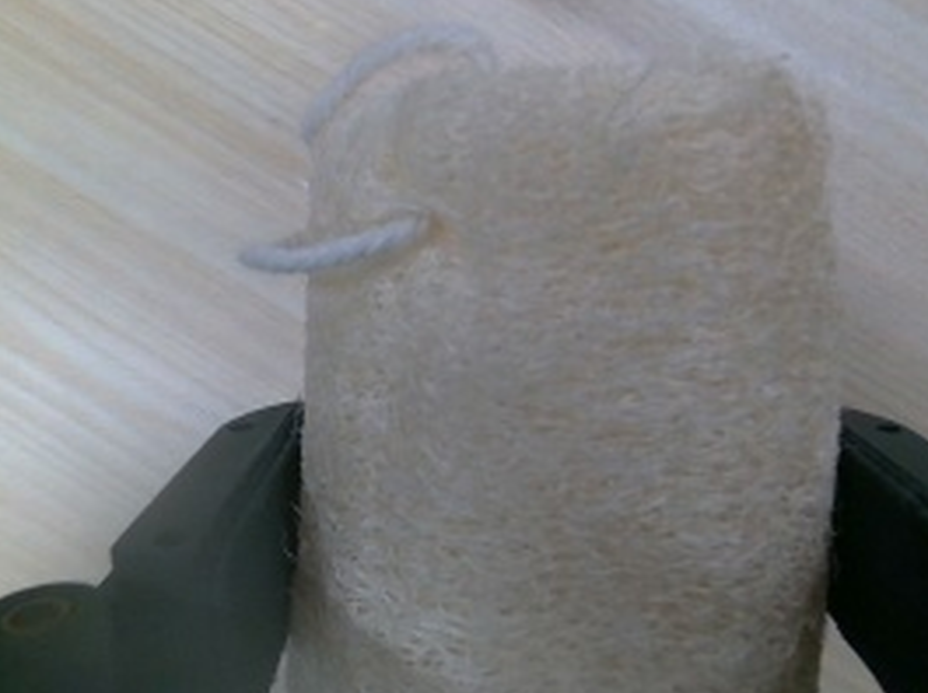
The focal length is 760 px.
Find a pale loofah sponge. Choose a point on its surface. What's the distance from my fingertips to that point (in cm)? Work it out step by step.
Where the fingertips would meet: pixel (545, 449), depth ≈ 11.2 cm
Pale loofah sponge: pixel (558, 442), depth ≈ 7.0 cm
Ahead = object depth - fingertip depth = 7.0 - 11.2 = -4.2 cm
Right of the fingertips ≈ -0.2 cm
Down from the fingertips ≈ -0.3 cm
Distance = √(ahead² + right² + down²) = √((-4.2)² + (-0.2)² + (-0.3)²) = 4.2 cm
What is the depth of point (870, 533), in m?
0.082
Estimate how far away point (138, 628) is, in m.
0.065
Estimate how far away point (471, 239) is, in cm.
6.9
